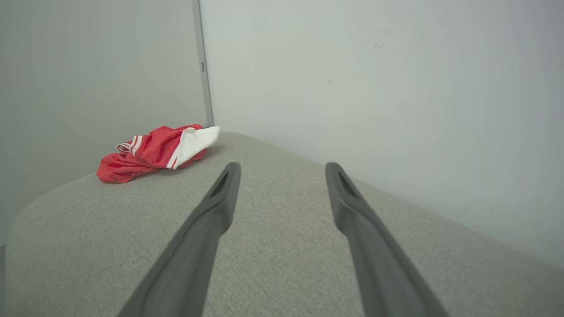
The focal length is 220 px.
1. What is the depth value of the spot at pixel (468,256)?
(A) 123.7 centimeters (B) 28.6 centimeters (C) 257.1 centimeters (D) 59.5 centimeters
B
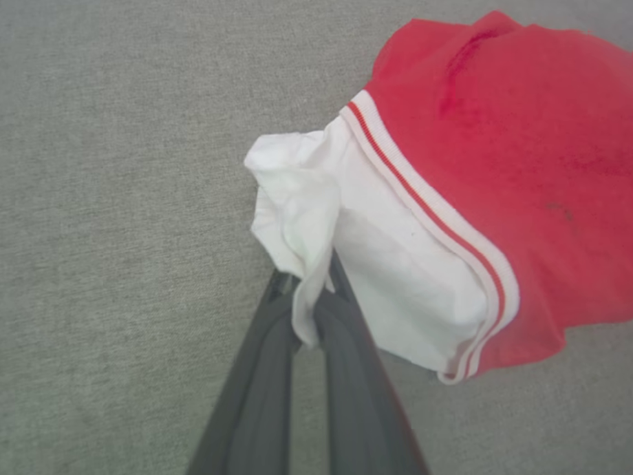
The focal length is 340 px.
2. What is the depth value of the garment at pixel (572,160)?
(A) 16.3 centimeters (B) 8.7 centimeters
A
